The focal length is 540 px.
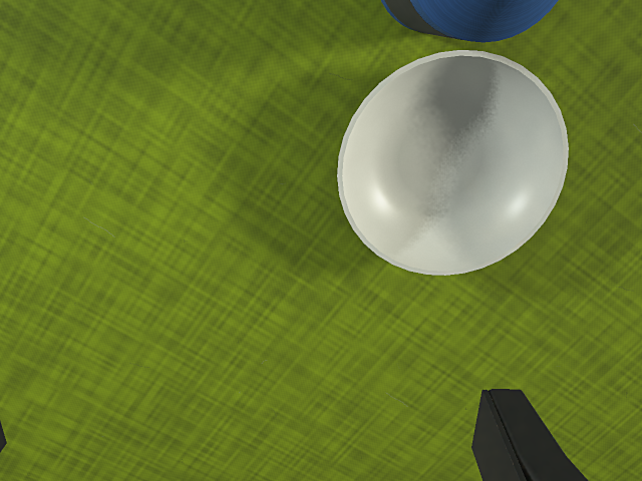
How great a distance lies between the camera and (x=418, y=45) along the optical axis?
325 millimetres

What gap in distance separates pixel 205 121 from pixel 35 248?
14.9 cm

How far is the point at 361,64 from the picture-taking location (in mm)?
328

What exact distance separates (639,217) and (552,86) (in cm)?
11.6

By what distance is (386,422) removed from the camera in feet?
1.435

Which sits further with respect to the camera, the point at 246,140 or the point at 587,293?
the point at 587,293

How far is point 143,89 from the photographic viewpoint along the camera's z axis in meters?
0.330

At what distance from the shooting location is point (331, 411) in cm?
43.1

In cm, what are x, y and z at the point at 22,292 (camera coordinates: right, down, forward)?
(-21.1, 3.7, 38.2)

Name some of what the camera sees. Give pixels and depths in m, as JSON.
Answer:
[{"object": "bowl", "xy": [452, 162], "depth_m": 0.350}]

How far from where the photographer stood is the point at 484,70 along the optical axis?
31.2cm

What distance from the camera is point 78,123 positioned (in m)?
0.337

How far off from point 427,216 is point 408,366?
0.125m

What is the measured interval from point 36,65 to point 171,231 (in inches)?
5.04

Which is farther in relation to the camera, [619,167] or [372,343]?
[372,343]

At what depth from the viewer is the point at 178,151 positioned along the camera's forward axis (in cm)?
34.6

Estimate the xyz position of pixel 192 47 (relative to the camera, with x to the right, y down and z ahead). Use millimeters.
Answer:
(-77, -115, 322)

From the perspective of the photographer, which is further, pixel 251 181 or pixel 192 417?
pixel 192 417
